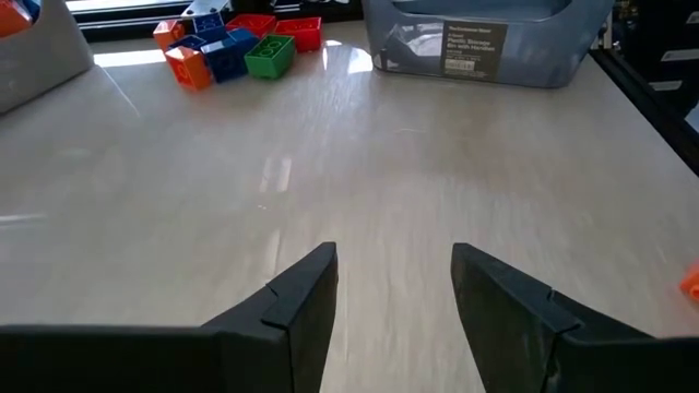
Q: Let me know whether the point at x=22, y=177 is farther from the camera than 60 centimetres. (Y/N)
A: N
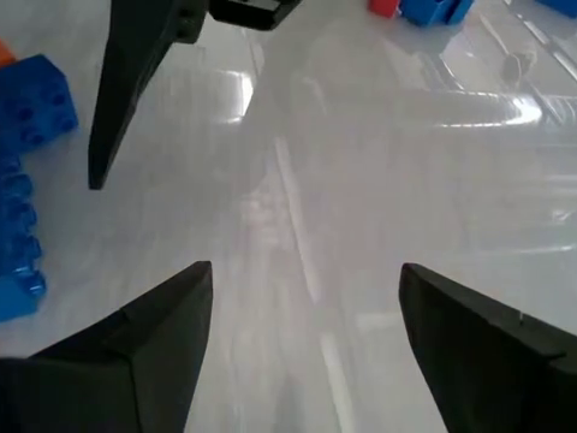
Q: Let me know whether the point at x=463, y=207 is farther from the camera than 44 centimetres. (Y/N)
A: N
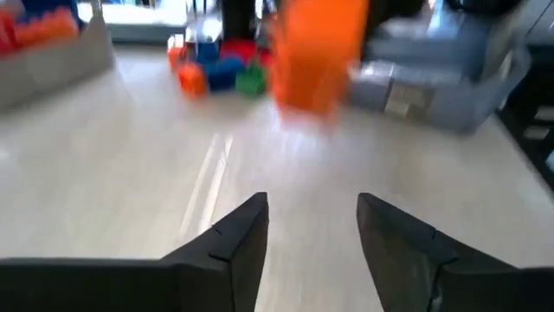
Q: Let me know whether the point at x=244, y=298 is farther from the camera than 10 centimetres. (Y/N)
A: N
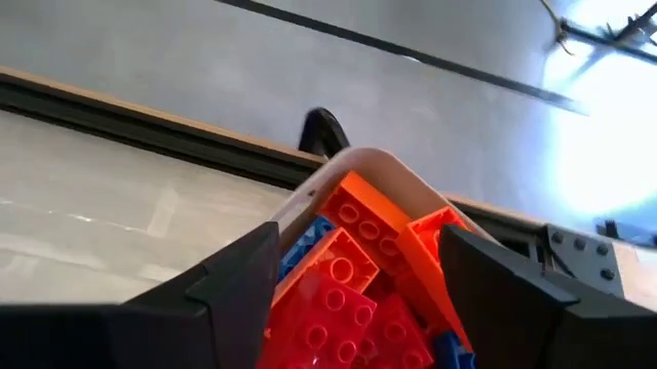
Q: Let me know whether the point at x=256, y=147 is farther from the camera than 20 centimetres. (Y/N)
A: Y
